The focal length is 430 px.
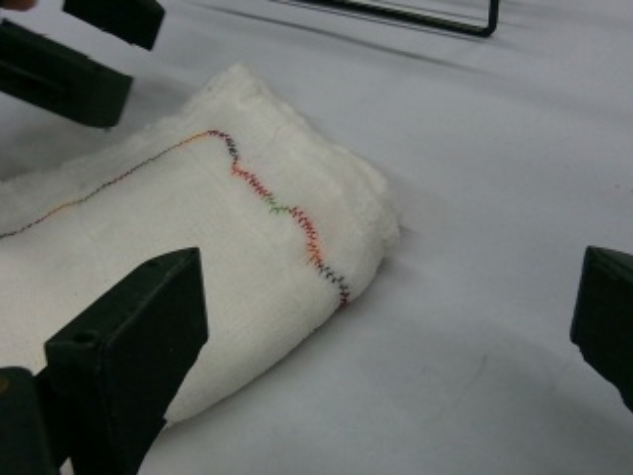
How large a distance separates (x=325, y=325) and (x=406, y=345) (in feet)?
0.089

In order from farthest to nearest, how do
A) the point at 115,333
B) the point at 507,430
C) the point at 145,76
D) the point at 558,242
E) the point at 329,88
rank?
the point at 145,76
the point at 329,88
the point at 558,242
the point at 507,430
the point at 115,333

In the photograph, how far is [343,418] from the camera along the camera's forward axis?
123 mm

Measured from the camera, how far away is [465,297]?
0.133 meters

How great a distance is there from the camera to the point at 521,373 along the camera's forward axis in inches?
4.60

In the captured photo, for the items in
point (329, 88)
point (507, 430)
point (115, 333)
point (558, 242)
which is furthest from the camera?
point (329, 88)

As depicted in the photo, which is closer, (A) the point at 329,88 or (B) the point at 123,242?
(B) the point at 123,242

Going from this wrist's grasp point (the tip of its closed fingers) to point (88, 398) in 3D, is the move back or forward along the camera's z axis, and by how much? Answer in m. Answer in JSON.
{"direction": "back", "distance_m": 0.049}

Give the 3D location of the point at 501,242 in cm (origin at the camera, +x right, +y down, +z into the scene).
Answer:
(6.3, 0.2, 14.1)

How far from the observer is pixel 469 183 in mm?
158

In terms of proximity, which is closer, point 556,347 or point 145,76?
point 556,347

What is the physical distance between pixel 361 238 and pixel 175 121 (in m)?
0.125

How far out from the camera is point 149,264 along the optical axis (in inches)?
3.46

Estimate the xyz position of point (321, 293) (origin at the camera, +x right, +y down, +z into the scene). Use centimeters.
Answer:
(0.2, 1.8, 13.8)

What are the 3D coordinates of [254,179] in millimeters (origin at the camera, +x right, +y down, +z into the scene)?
(-25, -23, 175)

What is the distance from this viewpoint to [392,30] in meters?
0.228

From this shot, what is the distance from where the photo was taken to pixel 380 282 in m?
0.145

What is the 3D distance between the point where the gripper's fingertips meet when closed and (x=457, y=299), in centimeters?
3.8

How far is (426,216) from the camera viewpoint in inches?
6.09

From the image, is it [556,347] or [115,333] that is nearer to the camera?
[115,333]

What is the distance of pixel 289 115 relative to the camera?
194mm

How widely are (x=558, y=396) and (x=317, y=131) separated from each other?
14.0 centimetres

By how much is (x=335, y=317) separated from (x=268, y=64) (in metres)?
0.158

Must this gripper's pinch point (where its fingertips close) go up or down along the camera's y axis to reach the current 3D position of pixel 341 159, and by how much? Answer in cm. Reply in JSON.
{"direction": "up", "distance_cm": 3.6}

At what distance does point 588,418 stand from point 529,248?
54mm

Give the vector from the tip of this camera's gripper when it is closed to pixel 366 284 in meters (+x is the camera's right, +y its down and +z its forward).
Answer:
(-0.001, 0.009, 0.030)

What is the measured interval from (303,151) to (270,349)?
3.10 inches
